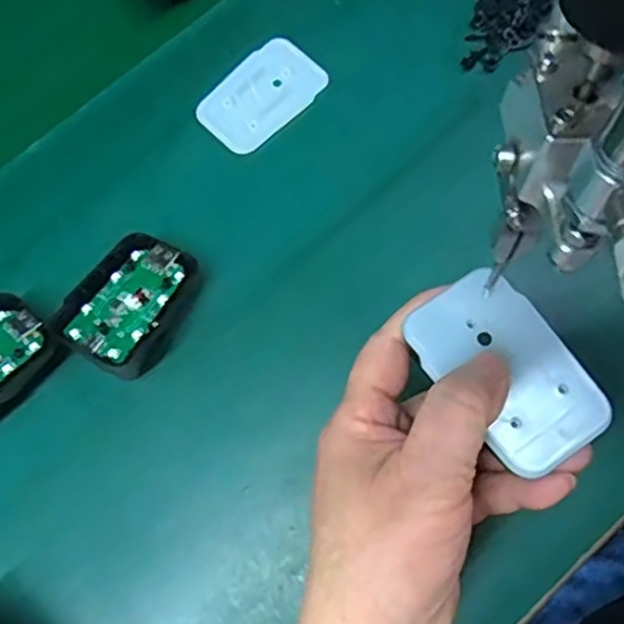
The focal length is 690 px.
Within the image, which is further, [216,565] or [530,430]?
[216,565]

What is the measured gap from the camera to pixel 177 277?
0.34 metres

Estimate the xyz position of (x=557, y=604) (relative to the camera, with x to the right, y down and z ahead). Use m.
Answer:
(0.115, 0.136, 0.321)

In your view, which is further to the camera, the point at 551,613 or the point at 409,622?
the point at 551,613

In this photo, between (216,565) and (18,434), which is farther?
(18,434)

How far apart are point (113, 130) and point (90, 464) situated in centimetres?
18.5

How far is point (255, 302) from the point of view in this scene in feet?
1.18

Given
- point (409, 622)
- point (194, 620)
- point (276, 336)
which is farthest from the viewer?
point (276, 336)

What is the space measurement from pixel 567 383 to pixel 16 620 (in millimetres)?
270

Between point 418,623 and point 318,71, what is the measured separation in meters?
0.29

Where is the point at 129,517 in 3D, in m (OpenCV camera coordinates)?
(-0.088, 0.100, 0.333)

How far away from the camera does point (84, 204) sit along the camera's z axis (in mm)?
380

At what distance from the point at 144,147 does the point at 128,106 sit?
0.03 m

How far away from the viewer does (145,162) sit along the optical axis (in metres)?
0.38

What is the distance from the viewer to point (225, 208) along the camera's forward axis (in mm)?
371

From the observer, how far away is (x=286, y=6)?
1.312ft

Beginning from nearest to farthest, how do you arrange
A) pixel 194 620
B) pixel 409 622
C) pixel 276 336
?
pixel 409 622
pixel 194 620
pixel 276 336

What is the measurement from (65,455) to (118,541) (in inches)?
2.08

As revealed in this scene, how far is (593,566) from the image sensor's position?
0.33 meters

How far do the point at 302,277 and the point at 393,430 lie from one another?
5.56 inches

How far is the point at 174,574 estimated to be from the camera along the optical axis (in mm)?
320

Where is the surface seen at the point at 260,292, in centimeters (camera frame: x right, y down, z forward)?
(-2.7, -1.0, 36.1)

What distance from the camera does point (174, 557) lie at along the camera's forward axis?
0.32m
